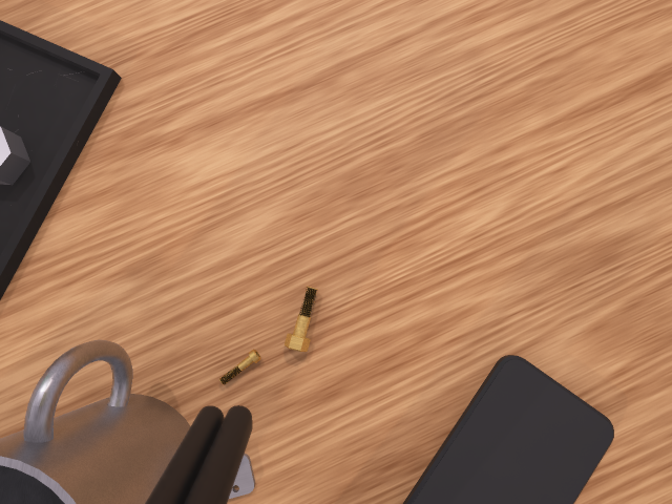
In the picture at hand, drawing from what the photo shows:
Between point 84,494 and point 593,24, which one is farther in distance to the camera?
point 593,24

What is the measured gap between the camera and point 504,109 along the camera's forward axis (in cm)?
27.8

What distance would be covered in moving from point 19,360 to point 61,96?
0.170 meters

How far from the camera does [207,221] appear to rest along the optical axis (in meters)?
0.273

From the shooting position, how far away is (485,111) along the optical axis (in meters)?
0.278

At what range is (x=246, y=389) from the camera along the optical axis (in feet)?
0.850

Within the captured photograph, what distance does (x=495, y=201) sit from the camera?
271 mm

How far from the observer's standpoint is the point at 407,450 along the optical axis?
9.96 inches

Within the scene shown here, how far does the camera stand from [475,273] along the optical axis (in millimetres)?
265

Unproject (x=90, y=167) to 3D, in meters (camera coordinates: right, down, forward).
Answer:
(-0.158, -0.055, 0.279)

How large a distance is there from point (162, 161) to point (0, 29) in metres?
0.137

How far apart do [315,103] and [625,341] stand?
0.791ft

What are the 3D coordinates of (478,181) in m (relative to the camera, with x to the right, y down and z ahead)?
(0.090, -0.045, 0.273)

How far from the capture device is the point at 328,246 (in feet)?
0.883

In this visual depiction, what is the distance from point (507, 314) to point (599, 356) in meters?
0.059

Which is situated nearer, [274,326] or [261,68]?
[274,326]

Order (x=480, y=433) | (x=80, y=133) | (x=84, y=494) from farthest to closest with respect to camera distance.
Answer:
(x=80, y=133) > (x=480, y=433) > (x=84, y=494)
